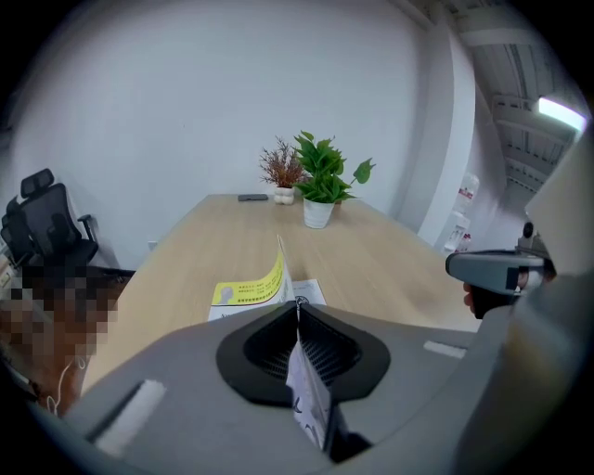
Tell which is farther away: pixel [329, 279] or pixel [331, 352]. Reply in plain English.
Pixel [329, 279] sits farther back.
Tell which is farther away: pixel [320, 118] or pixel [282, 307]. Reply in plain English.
Pixel [320, 118] sits farther back.
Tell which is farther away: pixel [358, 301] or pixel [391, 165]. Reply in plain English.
Pixel [391, 165] sits farther back.
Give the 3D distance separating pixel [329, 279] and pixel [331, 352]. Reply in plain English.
Around 22.6 cm.
